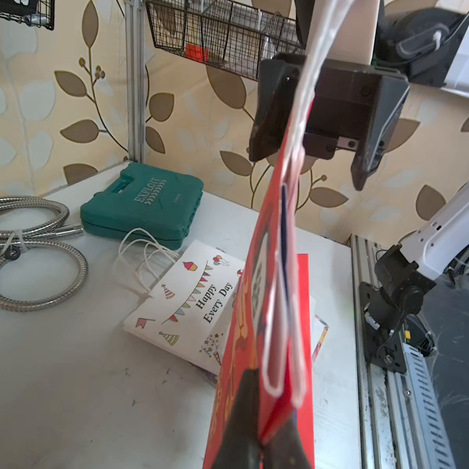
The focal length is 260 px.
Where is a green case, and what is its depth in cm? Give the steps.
Pixel: (151, 201)
Edge pixels: (95, 193), (192, 217)
Size in pixels = sqrt((192 - 95)**2 + (217 - 193)**2) = 100 px
Real size ~ 19.3 cm
Distance from the camera = focal length * real size / size in pixels = 260 * 19.3 / 100 = 50.2 cm
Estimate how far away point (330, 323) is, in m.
0.49
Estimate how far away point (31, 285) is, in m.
0.39
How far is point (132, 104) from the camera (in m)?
0.75
